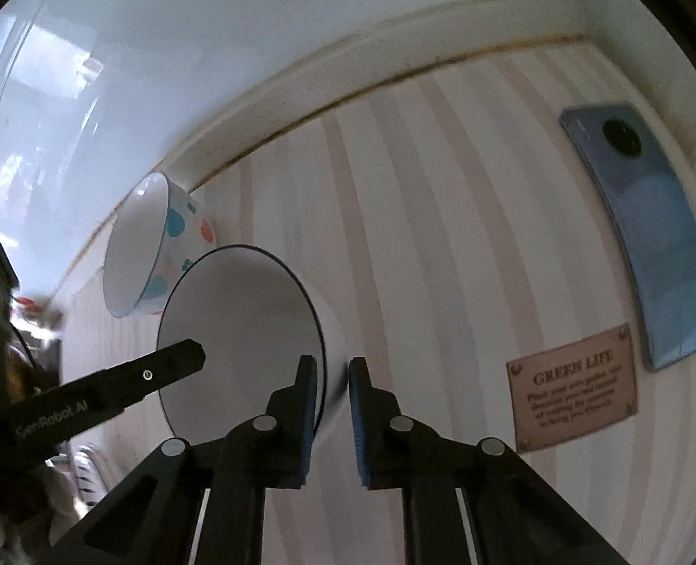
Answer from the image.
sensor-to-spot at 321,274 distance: 0.171 metres
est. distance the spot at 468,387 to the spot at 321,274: 0.100 metres
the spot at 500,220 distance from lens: 0.135 metres
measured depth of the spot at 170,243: 0.159 metres
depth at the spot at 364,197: 0.169 metres
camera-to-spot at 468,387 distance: 0.127 metres
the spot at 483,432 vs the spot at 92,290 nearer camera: the spot at 483,432
